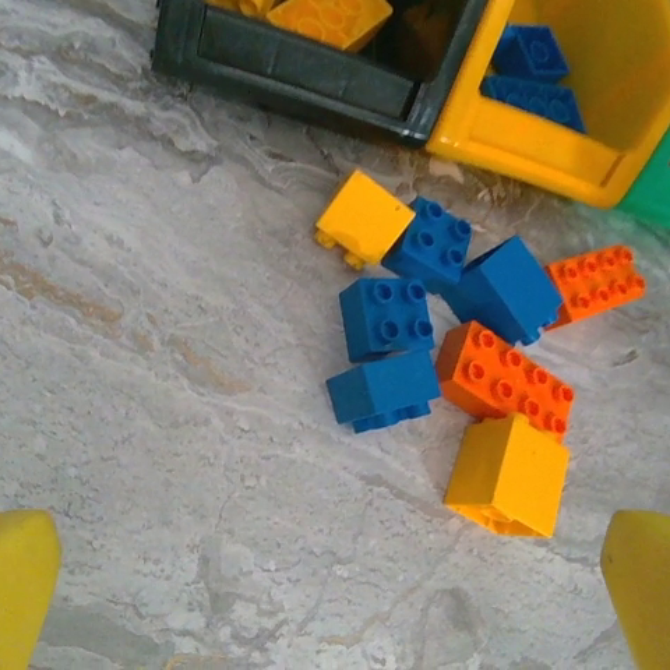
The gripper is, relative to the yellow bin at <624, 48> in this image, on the left.
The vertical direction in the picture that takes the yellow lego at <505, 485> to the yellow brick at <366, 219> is up.
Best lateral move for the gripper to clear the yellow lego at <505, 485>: left.
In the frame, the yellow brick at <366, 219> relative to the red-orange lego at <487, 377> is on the left.
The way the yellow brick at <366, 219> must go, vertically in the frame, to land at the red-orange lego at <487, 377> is down.
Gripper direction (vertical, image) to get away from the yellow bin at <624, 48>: down.
